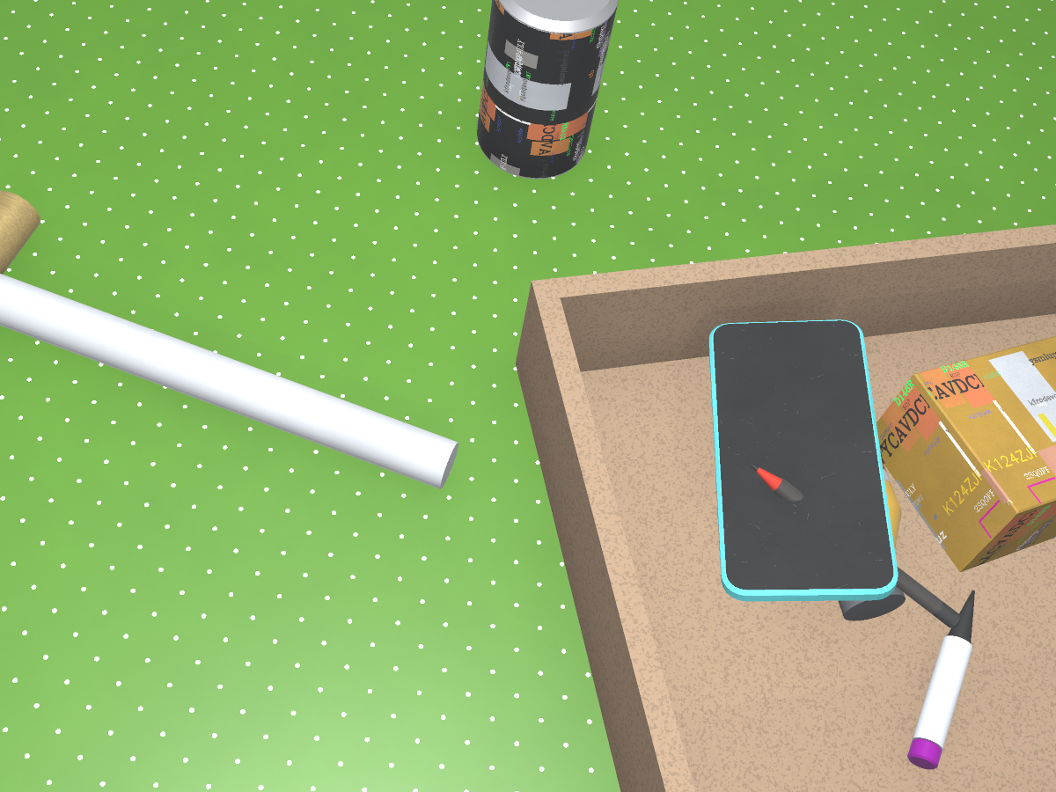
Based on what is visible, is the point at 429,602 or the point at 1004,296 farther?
the point at 1004,296

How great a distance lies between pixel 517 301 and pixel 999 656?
30.9 centimetres

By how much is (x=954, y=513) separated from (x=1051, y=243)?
0.603ft

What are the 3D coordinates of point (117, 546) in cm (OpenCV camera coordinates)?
(-19.6, 7.2, 64.3)

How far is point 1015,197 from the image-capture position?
82.9 cm

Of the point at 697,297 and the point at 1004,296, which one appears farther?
the point at 1004,296

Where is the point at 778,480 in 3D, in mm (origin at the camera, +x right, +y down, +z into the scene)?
(113, 38, 610)

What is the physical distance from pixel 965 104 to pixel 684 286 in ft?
1.02

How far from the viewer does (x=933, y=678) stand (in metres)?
0.64

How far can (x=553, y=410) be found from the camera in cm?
64.7

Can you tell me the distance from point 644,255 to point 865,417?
7.41 inches

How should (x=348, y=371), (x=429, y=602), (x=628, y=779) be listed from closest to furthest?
1. (x=628, y=779)
2. (x=429, y=602)
3. (x=348, y=371)

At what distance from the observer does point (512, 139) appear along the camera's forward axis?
764 millimetres

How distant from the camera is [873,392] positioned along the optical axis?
0.74m

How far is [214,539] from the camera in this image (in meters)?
0.65

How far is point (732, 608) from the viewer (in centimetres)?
65.9

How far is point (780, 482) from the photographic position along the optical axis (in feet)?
2.00
